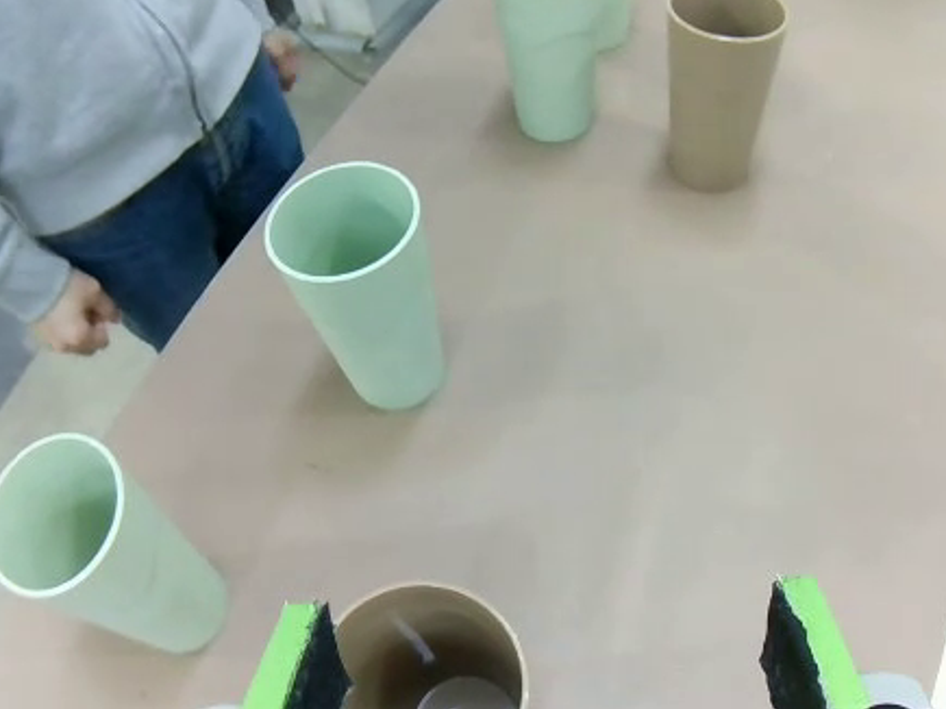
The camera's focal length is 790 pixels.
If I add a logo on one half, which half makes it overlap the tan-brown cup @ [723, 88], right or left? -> Right.
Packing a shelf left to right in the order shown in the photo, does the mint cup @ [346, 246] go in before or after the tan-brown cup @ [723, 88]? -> Before.
